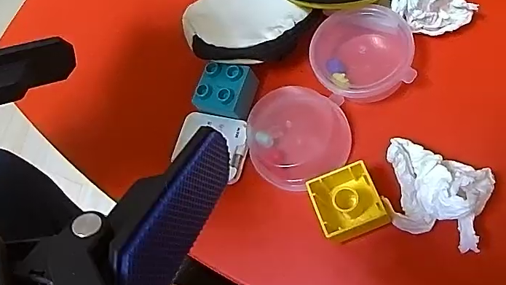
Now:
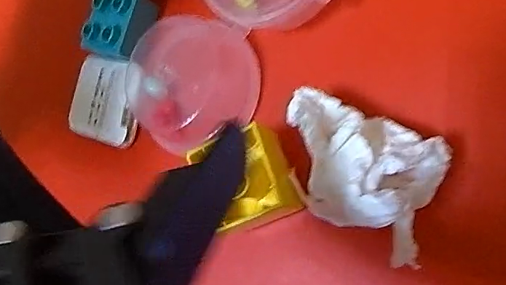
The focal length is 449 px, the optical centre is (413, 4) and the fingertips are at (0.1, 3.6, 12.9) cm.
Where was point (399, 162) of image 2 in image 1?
[470, 178]
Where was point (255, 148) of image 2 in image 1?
[357, 180]
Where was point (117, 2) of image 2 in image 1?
[231, 71]
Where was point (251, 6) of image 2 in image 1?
[346, 84]
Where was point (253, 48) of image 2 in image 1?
[346, 114]
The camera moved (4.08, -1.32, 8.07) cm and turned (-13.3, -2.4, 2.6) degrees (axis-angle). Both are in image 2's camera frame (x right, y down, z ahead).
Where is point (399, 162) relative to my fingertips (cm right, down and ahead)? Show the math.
Match in image 1: (470, 178)
Lens distortion: too large to triangulate
Depth ≈ 12.3 cm
Right of the camera ≈ -0.4 cm
Down from the camera ≈ 4.5 cm
Offset = (right, down, depth) - fingertips = (-0.4, 4.5, 12.3) - (0.1, 3.6, 12.9) = (-0.5, 0.9, -0.6) cm
Between the fingers? yes
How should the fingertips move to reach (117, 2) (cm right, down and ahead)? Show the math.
Match in image 1: (231, 71)
Lens distortion: too large to triangulate
Depth ≈ 18.0 cm
Right of the camera ≈ -14.1 cm
Down from the camera ≈ -0.1 cm
Offset = (right, down, depth) - fingertips = (-14.1, -0.1, 18.0) - (0.1, 3.6, 12.9) = (-14.2, -3.7, 5.1) cm
Between the fingers? no
